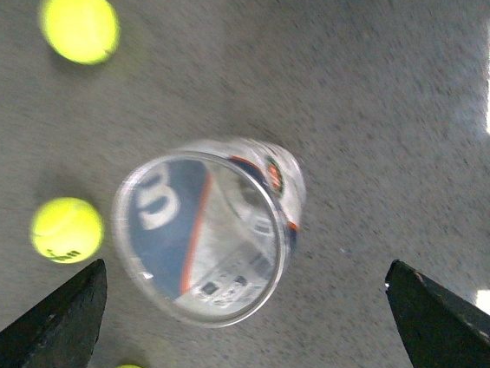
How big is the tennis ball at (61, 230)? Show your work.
Real size ≈ 7.0 cm
Edge pixels: (30, 230), (102, 230)
Size in pixels = 102 - 30 = 72 px
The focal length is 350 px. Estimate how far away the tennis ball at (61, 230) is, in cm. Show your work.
Depth = focal length × real size / size in pixels = 350 × 7.0 / 72 = 34.0 cm
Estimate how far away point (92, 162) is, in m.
0.39
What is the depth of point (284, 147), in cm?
32.7
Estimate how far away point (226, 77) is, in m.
0.34
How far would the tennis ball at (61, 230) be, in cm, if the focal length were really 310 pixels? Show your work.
Depth = focal length × real size / size in pixels = 310 × 7.0 / 72 = 30.1 cm
